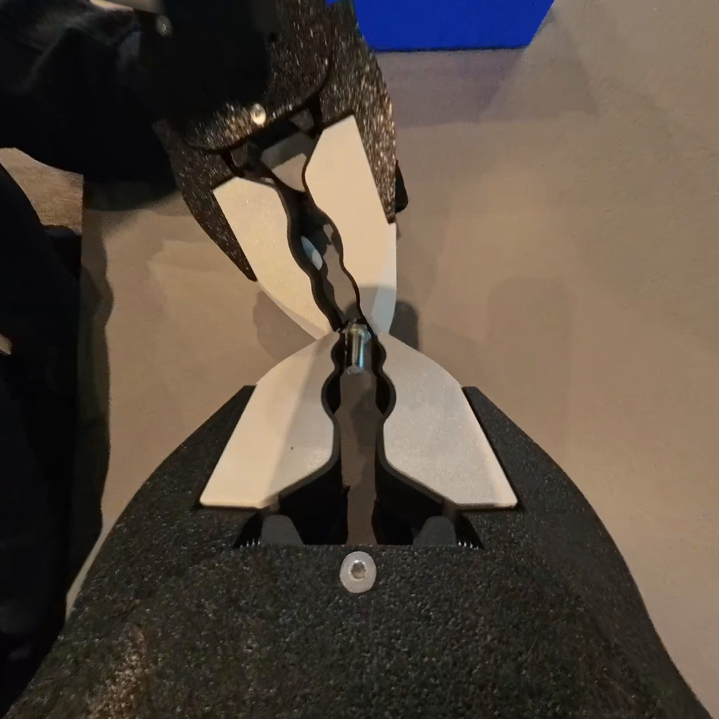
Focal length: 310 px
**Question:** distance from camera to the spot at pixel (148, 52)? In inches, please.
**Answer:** 4.4 inches

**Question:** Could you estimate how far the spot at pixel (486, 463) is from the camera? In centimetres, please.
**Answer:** 7.0 centimetres

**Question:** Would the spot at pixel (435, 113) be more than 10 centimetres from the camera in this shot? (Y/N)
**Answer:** Y

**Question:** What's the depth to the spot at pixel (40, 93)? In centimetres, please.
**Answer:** 17.2 centimetres

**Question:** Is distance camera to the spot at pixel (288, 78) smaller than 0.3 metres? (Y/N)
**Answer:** Y

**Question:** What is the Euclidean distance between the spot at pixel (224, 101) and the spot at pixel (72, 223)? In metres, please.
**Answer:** 0.161 metres

